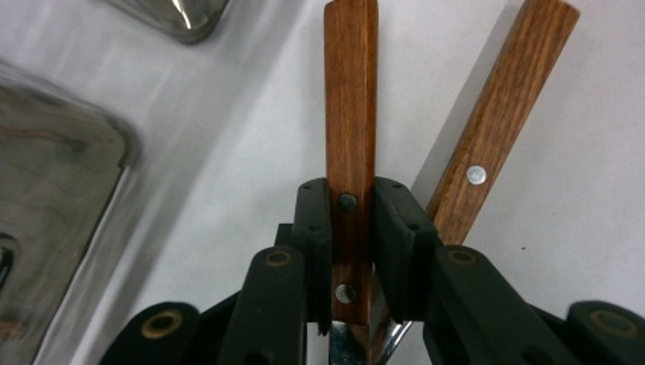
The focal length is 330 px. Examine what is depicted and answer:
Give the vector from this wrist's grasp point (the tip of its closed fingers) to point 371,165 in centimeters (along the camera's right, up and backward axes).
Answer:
(0.3, 1.2, 2.8)

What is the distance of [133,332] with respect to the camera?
5.4 cm

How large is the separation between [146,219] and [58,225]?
2.5cm

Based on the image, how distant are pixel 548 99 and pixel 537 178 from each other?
0.03m

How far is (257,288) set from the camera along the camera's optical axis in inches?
2.30

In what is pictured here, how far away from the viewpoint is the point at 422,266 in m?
0.07

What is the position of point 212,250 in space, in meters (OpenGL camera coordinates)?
(-0.038, -0.023, -0.114)

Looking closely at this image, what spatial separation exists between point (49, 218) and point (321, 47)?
96 mm

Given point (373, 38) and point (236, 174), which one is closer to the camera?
point (373, 38)

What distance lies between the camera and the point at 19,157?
73 millimetres

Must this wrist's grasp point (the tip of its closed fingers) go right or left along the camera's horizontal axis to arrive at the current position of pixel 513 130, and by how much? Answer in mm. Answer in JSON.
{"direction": "right", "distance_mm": 49}

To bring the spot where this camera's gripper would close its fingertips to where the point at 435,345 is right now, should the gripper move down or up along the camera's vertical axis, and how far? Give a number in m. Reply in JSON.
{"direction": "down", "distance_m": 0.026}

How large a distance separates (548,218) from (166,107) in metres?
0.14

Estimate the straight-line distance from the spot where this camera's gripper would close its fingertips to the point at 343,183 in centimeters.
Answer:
3.0

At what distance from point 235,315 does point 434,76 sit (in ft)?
0.32

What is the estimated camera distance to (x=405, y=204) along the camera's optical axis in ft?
0.26

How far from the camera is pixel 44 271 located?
9.8 centimetres

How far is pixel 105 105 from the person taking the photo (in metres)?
0.11

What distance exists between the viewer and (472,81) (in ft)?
0.36

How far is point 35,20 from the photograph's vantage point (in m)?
0.12

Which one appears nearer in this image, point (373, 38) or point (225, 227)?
point (373, 38)

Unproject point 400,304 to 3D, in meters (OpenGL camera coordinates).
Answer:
(0.017, -0.027, -0.071)

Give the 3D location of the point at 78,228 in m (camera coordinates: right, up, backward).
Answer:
(-0.077, -0.015, -0.104)

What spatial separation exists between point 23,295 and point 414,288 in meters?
0.11

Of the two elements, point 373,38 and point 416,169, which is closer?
point 373,38
